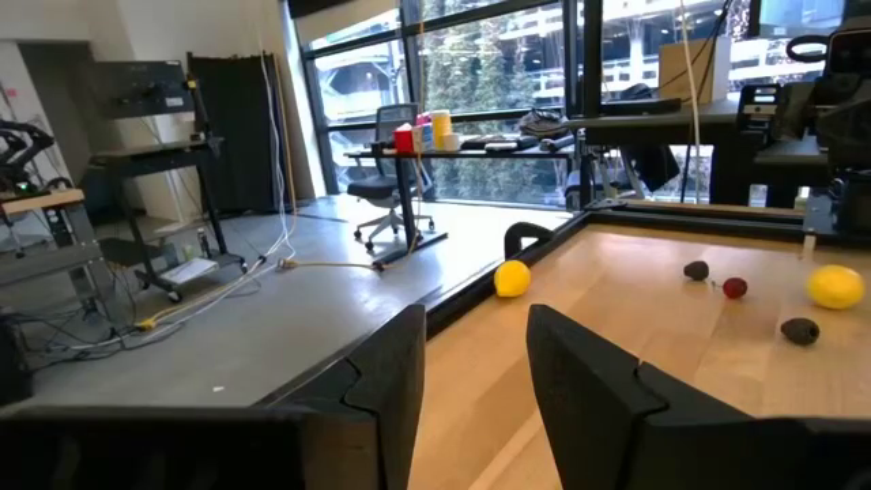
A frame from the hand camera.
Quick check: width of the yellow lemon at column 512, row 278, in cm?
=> about 4.3 centimetres
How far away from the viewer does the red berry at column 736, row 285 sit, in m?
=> about 0.478 metres
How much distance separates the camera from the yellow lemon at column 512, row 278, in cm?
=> about 52.0 centimetres
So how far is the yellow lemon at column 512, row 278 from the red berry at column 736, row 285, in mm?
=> about 243 millimetres
